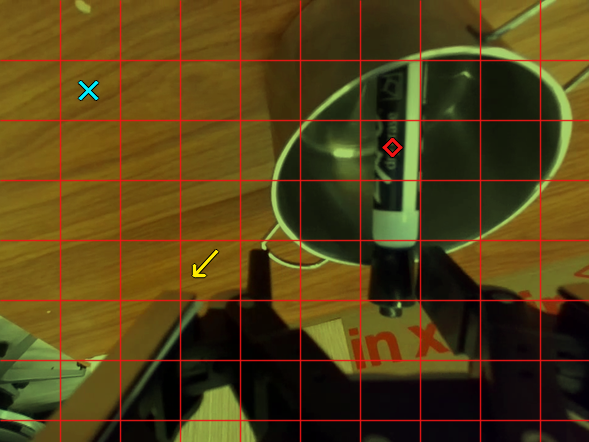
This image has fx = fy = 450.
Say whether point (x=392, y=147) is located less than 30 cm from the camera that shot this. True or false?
True.
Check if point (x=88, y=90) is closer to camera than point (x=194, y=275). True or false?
True.
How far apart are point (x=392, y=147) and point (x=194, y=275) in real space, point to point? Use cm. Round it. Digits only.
18
